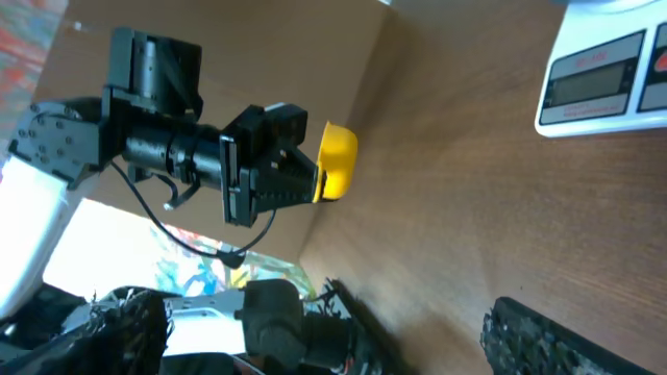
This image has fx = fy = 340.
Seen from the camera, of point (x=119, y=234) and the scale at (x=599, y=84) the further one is point (x=119, y=234).
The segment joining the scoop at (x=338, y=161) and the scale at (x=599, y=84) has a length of 193 mm.
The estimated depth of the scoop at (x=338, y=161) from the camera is 271 mm.
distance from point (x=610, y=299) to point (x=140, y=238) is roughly 2332 mm
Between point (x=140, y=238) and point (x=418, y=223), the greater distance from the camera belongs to point (x=140, y=238).
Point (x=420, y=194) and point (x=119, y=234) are 2157 mm apart.
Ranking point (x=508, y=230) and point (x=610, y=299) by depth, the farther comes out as point (x=508, y=230).
